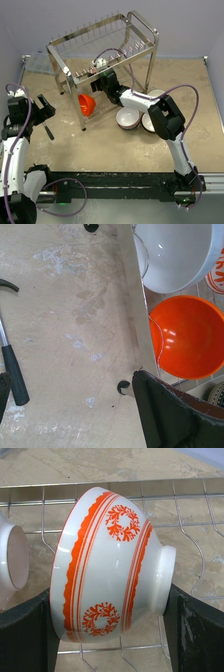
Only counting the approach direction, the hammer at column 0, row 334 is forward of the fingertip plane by 3.8 inches.
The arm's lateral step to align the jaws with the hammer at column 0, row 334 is 3.9 inches to the left.
